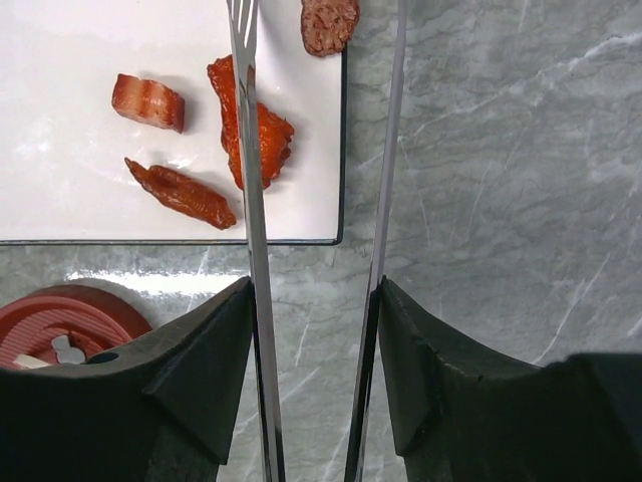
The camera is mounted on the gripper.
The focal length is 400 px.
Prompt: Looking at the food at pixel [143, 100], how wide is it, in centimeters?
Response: The breadth of the food at pixel [143, 100] is about 2.2 centimeters.

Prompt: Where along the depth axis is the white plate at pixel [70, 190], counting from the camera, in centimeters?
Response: Along the camera's viewing axis, the white plate at pixel [70, 190] is 22.3 centimeters out.

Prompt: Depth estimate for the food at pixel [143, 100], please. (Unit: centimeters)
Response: Seen from the camera, the food at pixel [143, 100] lies at a depth of 20.4 centimeters.

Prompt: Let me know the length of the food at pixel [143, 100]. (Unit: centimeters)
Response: Measured end to end, the food at pixel [143, 100] is approximately 3.6 centimeters.

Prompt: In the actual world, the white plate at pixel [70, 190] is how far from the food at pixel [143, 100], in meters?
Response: The straight-line distance between the white plate at pixel [70, 190] and the food at pixel [143, 100] is 0.070 meters.

